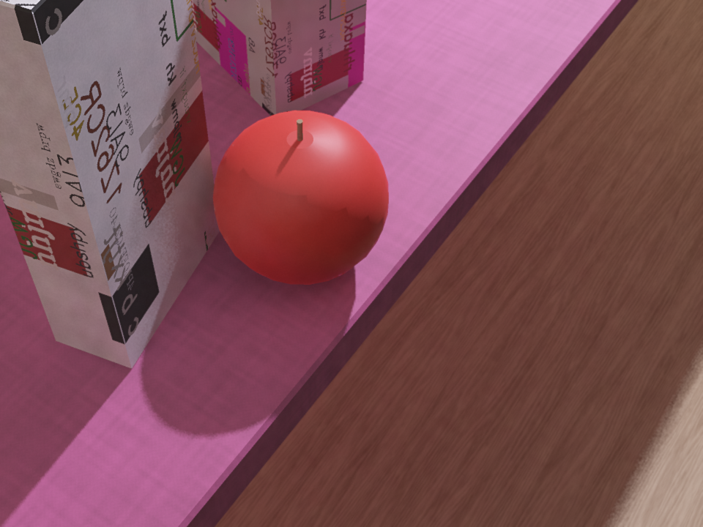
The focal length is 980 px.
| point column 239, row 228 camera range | 412 mm |
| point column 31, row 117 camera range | 314 mm |
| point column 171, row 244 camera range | 421 mm |
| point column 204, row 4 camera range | 526 mm |
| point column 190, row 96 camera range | 393 mm |
